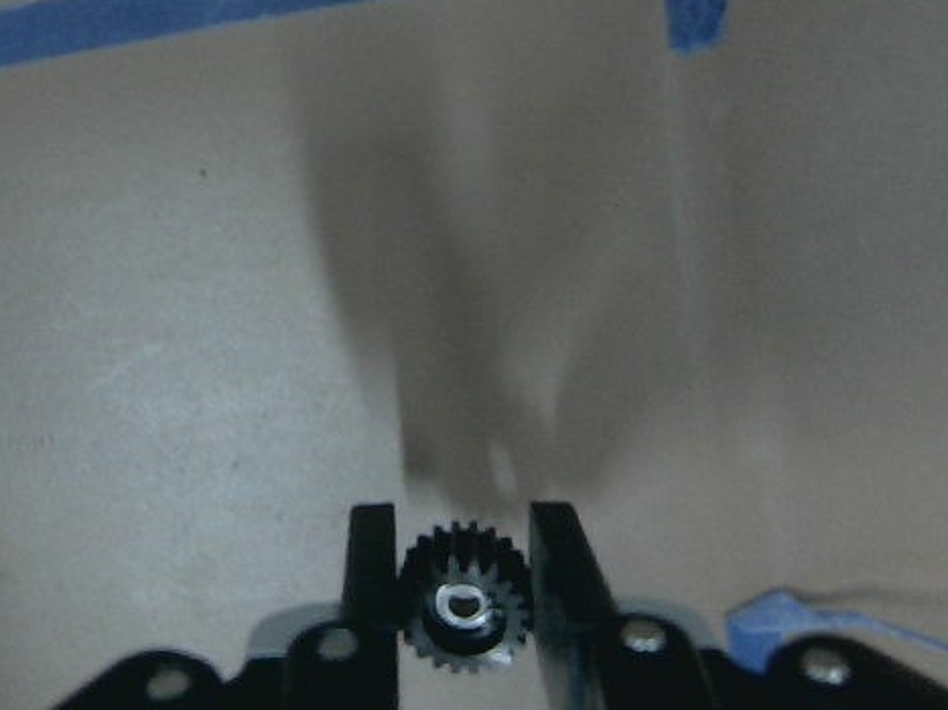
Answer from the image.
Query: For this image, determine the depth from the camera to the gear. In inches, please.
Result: 5.5
